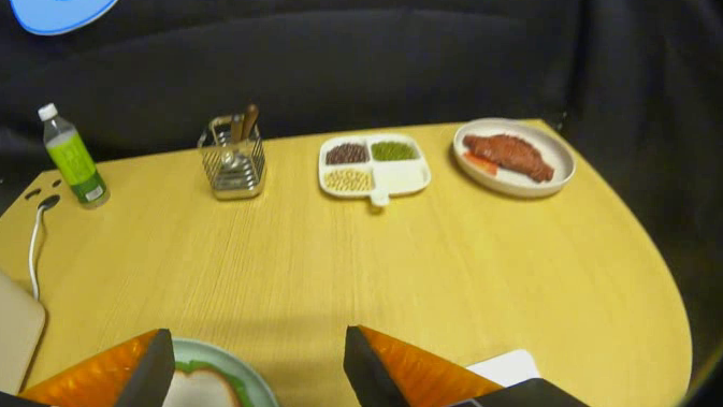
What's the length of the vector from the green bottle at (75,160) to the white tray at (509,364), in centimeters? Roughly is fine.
Best guess: 67 centimeters.
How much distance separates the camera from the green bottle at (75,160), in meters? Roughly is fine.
Approximately 0.43 meters.
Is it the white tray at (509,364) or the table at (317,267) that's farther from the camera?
The table is the farther one.
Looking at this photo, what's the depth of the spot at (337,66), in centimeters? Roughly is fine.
Somewhere near 61 centimeters.
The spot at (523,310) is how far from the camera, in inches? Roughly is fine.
Approximately 13 inches.
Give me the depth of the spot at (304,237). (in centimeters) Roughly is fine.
That's 43 centimeters.
